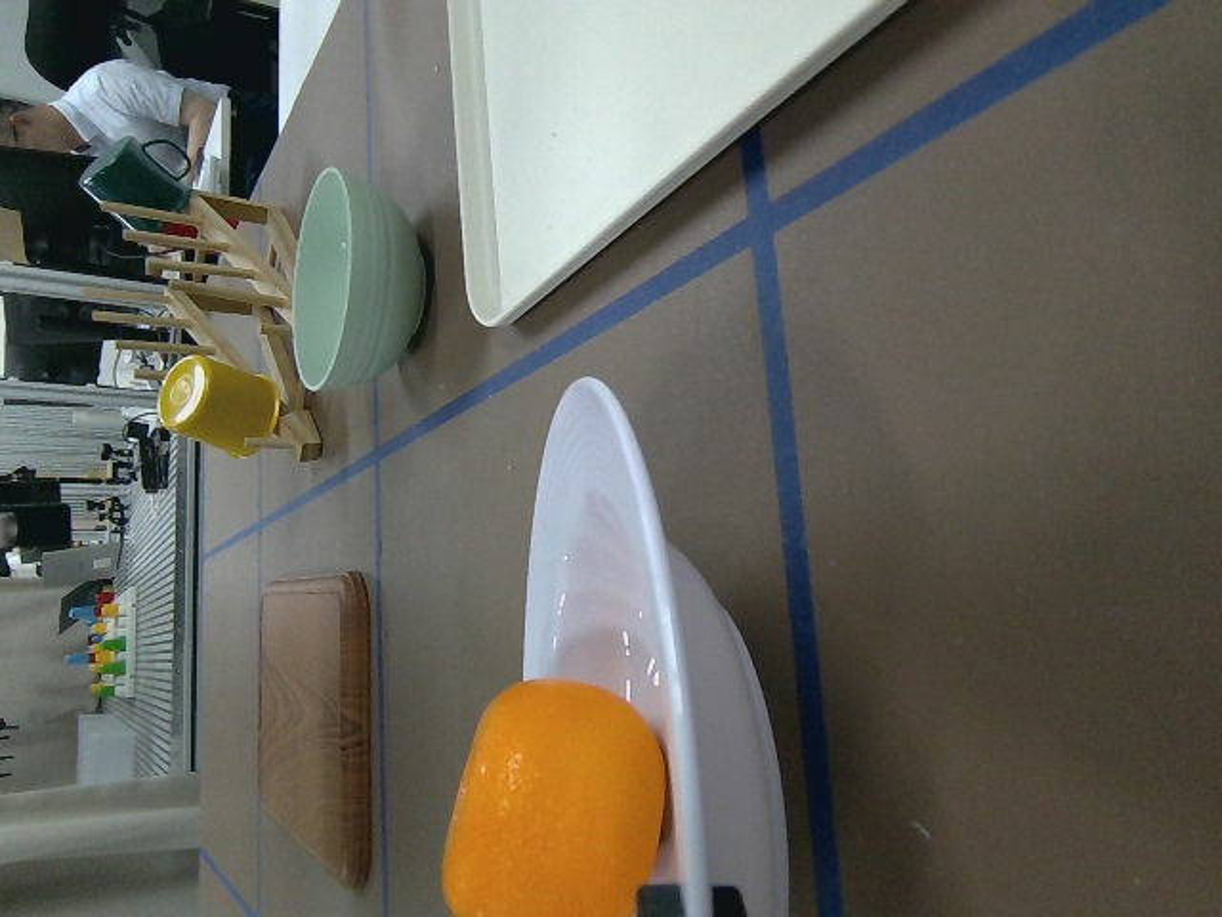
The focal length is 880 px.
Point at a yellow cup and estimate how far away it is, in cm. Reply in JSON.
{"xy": [214, 402], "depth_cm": 71.1}
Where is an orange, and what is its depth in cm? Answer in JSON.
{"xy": [562, 791], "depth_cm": 18.8}
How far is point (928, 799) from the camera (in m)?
0.22
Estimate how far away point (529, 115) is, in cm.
42.7
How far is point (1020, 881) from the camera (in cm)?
19.9
